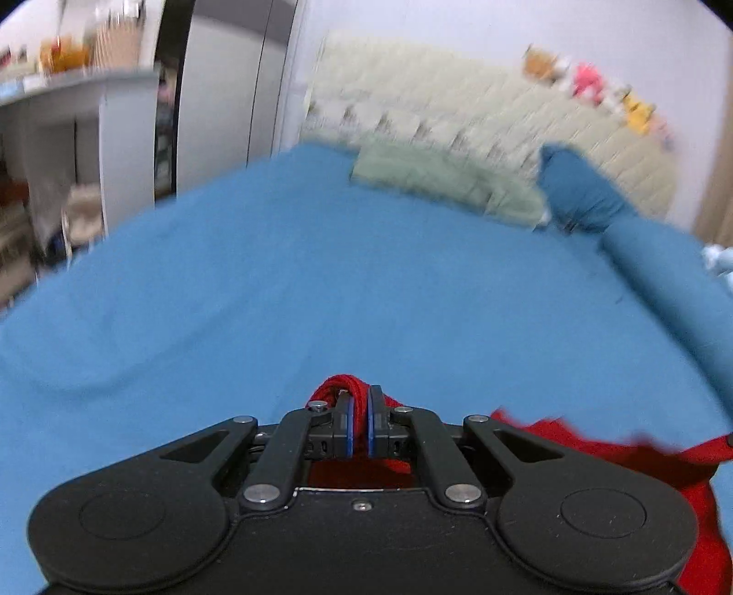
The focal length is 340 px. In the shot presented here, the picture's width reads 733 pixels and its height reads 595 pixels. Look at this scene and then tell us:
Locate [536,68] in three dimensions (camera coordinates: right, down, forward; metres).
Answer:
(0.738, -1.056, 1.017)

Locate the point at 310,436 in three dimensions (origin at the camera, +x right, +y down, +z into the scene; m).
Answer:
(-0.016, 0.036, 0.097)

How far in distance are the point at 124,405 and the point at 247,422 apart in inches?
8.30

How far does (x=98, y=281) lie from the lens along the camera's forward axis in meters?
0.317

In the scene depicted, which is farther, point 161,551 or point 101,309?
point 101,309

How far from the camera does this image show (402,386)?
0.324 metres

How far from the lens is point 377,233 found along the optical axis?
24.83 inches

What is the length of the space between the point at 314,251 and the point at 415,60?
1140 millimetres

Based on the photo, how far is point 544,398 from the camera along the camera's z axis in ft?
1.126

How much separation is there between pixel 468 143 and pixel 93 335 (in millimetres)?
1368

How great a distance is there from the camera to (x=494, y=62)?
1.067 m

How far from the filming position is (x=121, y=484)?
52 millimetres

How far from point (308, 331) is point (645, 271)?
87.1 centimetres

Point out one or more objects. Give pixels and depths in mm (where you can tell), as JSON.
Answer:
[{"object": "wardrobe", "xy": [220, 92], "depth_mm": 836}, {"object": "cream headboard", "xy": [481, 105], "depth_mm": 1122}, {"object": "dark blue pillow", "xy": [577, 192], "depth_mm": 1055}, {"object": "red knitted garment", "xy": [596, 451]}, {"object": "green pillow", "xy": [440, 183], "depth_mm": 947}, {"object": "blue bedspread", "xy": [321, 284], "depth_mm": 439}]

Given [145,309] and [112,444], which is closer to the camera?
[112,444]

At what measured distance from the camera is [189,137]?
0.790 meters

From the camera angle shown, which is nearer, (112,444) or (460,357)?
(112,444)

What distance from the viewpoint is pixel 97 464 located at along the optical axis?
0.572ft
